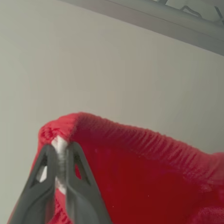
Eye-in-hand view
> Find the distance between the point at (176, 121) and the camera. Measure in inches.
17.6
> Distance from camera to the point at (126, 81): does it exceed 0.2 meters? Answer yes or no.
yes
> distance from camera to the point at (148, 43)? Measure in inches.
14.7
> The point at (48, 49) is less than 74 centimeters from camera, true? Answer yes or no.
yes
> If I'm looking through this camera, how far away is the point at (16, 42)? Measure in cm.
36.3
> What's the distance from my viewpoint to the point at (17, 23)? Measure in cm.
34.8
